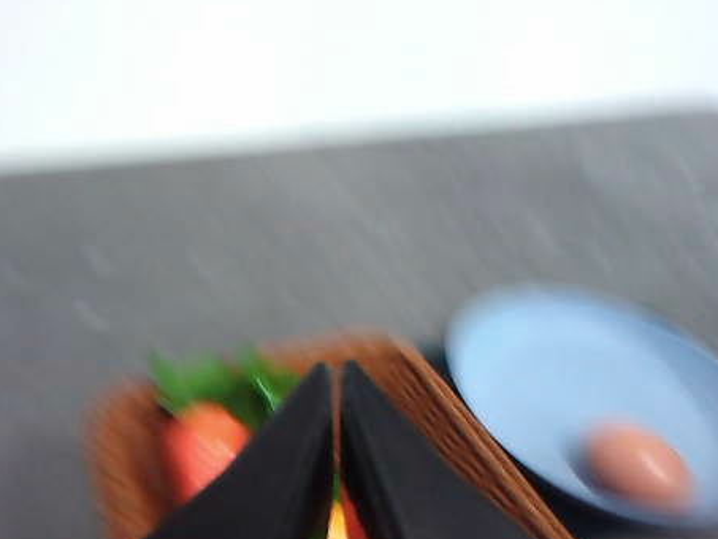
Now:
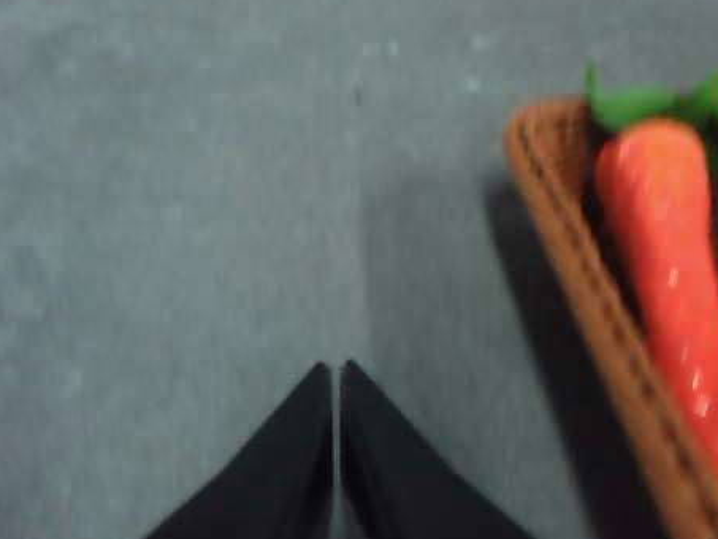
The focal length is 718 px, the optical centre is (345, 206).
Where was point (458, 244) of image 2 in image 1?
[68, 517]
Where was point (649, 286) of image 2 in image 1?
out of view
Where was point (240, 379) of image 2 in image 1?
out of view
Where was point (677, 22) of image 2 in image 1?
[274, 232]
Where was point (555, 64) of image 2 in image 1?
[171, 288]
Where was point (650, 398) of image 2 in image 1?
out of view
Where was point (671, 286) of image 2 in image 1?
out of view
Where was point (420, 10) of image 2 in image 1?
[52, 230]
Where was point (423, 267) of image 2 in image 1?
out of view
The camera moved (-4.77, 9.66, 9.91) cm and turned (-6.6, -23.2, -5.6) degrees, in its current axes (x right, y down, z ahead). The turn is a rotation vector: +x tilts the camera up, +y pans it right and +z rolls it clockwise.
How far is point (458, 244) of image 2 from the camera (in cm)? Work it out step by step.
Same point in image 1: (68, 517)
Lens distortion: small
Without the rotation = (68, 517) rotated by (6.6, 23.2, 5.6) degrees = (354, 393)
Shift in y = 393 - 244 = 149 px
Pixels from centre = 393 - 206 = 187 px
Depth = (focal length * move down - pixels from centre * move ahead) / shift = (718 * 9.66 - 187 * 9.91) / 149 = (6935.88 - 1853.17) / 149 = 5082.71 / 149 = 34.1 cm
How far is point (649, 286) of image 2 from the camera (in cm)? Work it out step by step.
Same point in image 1: out of view, so can't triangulate
Estimated depth ≈ 25.2 cm
